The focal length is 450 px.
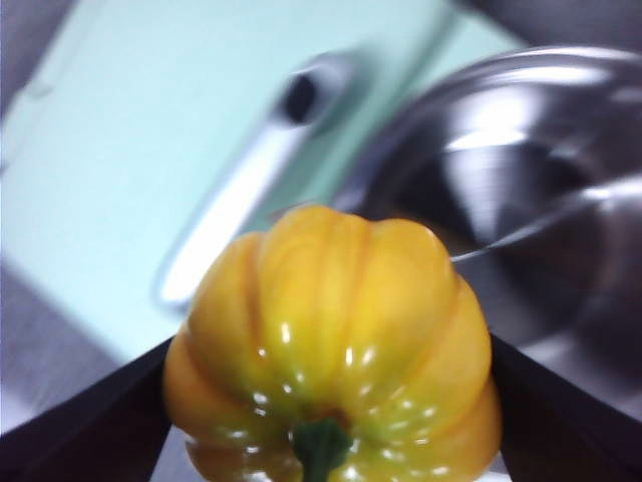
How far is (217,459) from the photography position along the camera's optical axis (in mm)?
92

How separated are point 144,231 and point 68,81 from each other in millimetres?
91

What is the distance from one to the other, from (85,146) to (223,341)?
0.202 metres

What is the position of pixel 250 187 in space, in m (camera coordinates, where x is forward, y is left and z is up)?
(0.198, 0.035, 0.023)

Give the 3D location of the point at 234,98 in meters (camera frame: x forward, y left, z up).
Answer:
(0.220, 0.046, 0.068)

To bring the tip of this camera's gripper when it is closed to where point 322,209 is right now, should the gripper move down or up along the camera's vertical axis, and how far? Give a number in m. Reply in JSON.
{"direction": "up", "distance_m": 0.037}

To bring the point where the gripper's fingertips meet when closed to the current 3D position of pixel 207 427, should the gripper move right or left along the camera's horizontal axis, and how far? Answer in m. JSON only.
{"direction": "left", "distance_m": 0.025}

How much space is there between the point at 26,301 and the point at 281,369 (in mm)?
366

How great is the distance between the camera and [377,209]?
221 millimetres

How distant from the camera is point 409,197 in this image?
0.744 feet

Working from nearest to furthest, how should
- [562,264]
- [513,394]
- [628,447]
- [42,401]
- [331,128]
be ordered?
[628,447] < [513,394] < [331,128] < [562,264] < [42,401]

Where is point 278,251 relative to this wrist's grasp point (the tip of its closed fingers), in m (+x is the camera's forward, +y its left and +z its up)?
(-0.026, 0.012, 0.027)

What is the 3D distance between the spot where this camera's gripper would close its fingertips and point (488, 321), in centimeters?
14.3

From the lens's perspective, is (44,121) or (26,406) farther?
(26,406)

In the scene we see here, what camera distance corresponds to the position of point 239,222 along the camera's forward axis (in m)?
0.210

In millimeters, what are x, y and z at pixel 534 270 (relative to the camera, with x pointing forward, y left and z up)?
(236, -106, -16)

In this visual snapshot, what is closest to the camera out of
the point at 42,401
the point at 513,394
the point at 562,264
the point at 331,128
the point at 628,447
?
the point at 628,447

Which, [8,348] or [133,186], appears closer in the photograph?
[133,186]

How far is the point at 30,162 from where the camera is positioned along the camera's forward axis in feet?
0.828

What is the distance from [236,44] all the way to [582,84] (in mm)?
160

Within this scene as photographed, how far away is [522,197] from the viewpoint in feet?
0.755

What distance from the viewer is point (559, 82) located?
204 millimetres

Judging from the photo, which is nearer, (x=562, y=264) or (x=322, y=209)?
(x=322, y=209)

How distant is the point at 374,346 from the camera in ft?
0.276

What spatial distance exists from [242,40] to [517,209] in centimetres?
16.0

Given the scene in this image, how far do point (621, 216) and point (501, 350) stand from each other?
6.31 inches

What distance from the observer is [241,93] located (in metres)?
0.219
